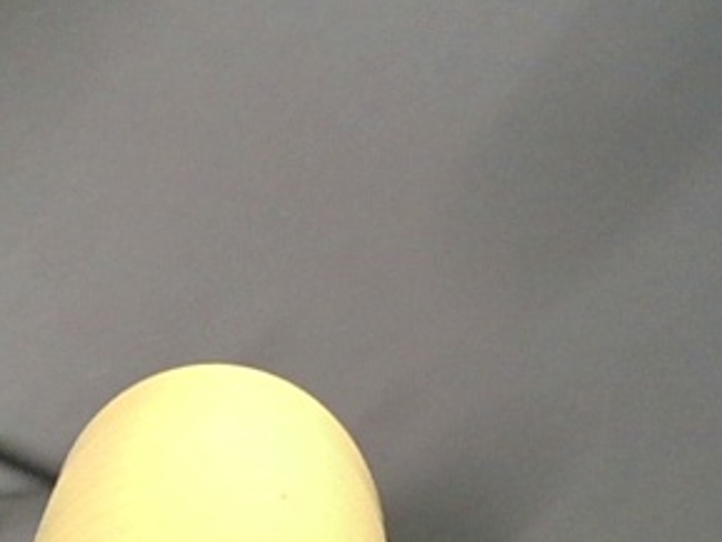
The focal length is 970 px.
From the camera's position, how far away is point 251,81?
447mm

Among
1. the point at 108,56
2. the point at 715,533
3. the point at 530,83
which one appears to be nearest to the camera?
the point at 108,56

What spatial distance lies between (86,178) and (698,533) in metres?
0.351

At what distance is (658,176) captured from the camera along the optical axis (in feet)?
1.574

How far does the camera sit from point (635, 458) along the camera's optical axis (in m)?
0.495

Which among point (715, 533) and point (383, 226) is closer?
point (383, 226)

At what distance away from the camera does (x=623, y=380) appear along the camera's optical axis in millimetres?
490

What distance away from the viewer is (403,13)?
0.453 meters

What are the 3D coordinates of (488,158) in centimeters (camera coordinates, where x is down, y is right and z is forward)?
(-5.2, 5.8, 46.7)

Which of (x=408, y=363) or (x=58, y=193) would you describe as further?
(x=408, y=363)

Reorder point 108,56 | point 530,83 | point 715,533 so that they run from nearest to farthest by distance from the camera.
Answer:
1. point 108,56
2. point 530,83
3. point 715,533

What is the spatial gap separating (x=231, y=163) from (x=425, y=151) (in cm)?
9.1

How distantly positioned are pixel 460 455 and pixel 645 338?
0.348 ft

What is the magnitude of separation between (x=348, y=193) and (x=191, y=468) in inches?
12.43

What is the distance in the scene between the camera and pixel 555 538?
495 mm

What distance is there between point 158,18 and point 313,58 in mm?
73

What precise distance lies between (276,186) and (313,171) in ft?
0.062

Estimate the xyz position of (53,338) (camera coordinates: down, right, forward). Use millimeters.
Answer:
(32, -147, 448)

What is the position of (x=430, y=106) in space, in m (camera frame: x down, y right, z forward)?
(-0.076, 0.031, 0.460)

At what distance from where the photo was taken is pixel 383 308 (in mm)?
469

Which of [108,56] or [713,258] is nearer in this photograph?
[108,56]

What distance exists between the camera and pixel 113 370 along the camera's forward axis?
453mm

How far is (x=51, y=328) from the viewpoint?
447 millimetres
